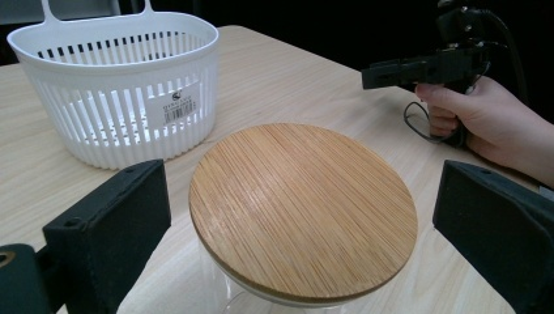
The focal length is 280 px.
> Given the white slatted basket at [119, 98] and the round bamboo lid at [288, 172], return the one farther from the camera.
The white slatted basket
> will need to grip the round bamboo lid at [288, 172], how wide is it
2.6 inches
